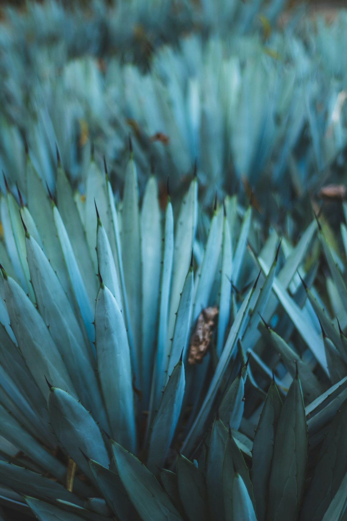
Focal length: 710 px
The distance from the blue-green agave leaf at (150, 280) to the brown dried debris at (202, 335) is 97 millimeters.
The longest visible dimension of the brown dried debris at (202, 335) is 76 millimeters.
